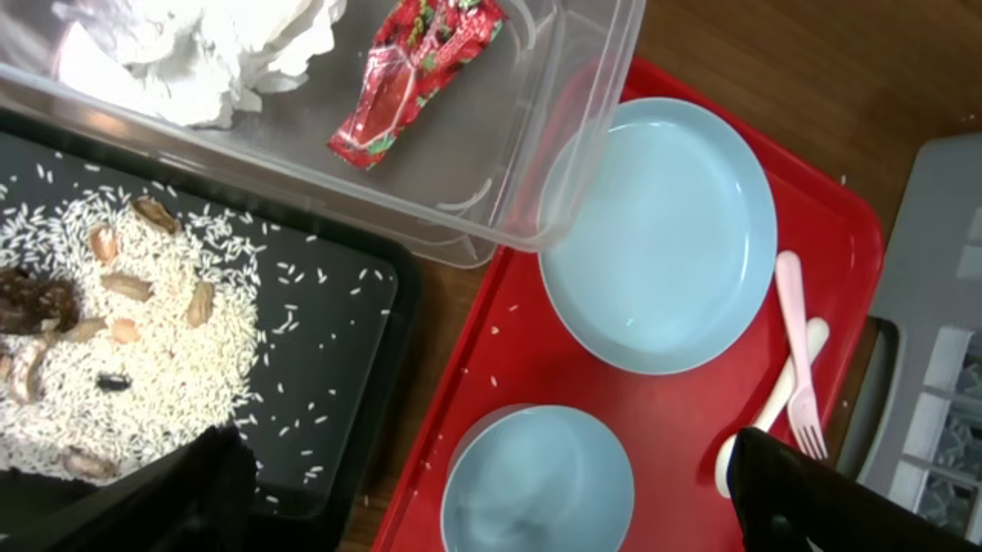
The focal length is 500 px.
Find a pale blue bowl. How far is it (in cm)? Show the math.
Pixel: (540, 485)
Endpoints: (450, 479), (632, 479)
Size in the image = 632 - 450 = 182 px
Real size: about 12.1 cm
Depth = focal length * real size / size in the image = 500 * 12.1 / 182 = 33.2 cm
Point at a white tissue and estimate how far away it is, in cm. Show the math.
Pixel: (230, 48)
Endpoints: (59, 64), (307, 64)
Size in the image = 307 - 59 = 248 px
Real size: about 12.6 cm
Depth = focal length * real size / size in the image = 500 * 12.6 / 248 = 25.4 cm
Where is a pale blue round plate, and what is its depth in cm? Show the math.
Pixel: (660, 267)
Endpoints: (607, 360), (731, 127)
Size in the image = sqrt((731 - 607)^2 + (360 - 127)^2) = 264 px
Real size: about 18.4 cm
Depth = focal length * real size / size in the image = 500 * 18.4 / 264 = 34.8 cm
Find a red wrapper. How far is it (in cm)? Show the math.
Pixel: (434, 36)
Endpoints: (375, 39), (434, 95)
Size in the image = sqrt((434 - 375)^2 + (95 - 39)^2) = 81 px
Real size: about 4.4 cm
Depth = focal length * real size / size in the image = 500 * 4.4 / 81 = 27.2 cm
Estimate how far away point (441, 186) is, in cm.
30.9
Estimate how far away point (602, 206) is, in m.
0.34
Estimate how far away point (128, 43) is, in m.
0.24
